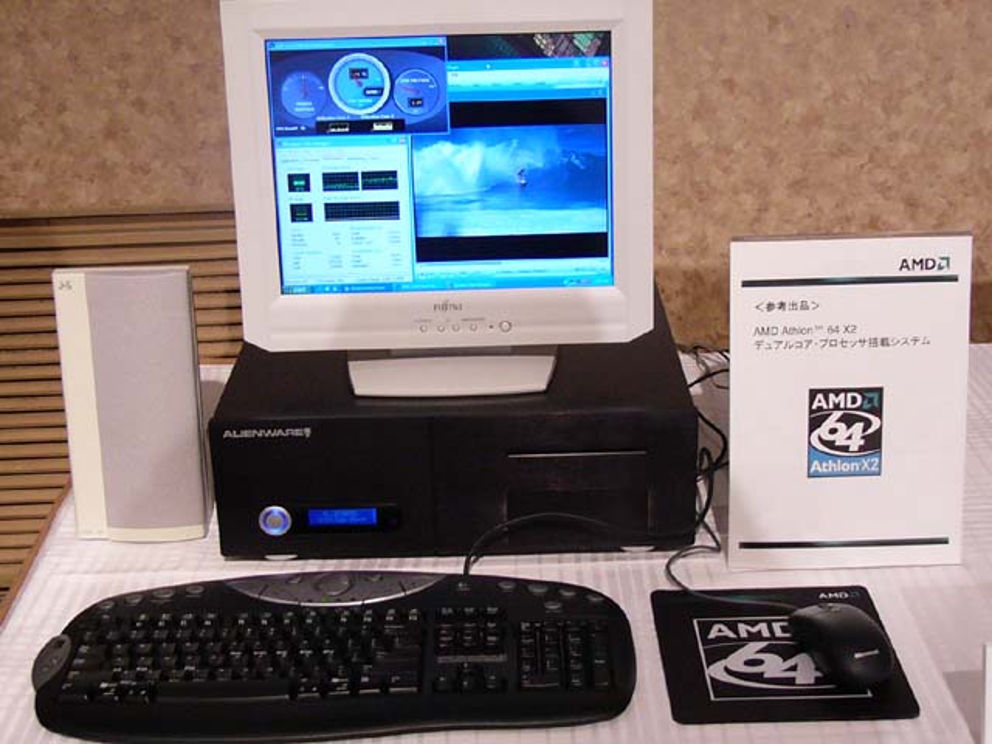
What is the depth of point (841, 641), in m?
1.115
